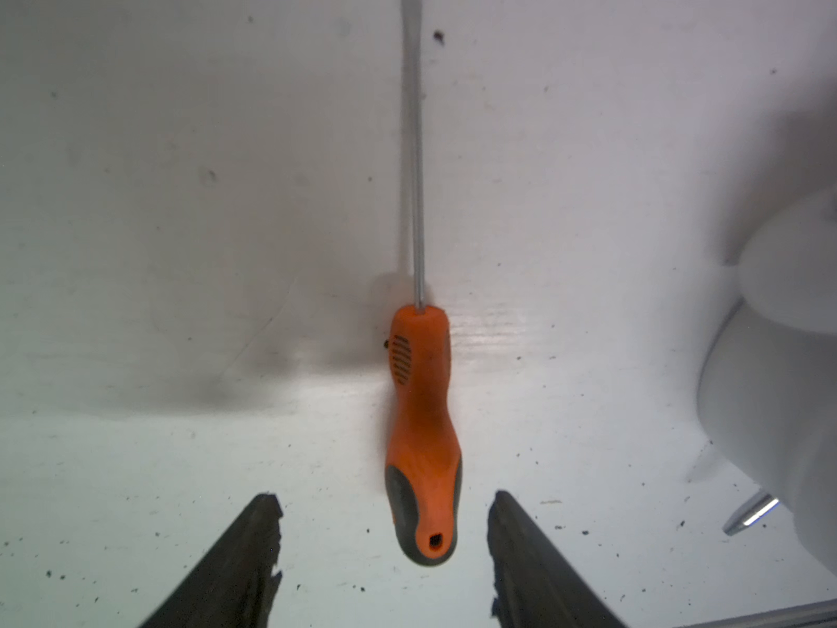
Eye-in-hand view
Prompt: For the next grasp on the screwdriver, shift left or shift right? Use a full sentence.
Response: The screwdriver lies to the gripper's right.

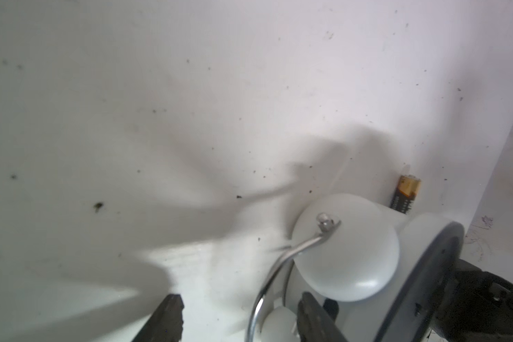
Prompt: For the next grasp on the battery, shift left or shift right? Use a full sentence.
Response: The battery lies to the gripper's right.

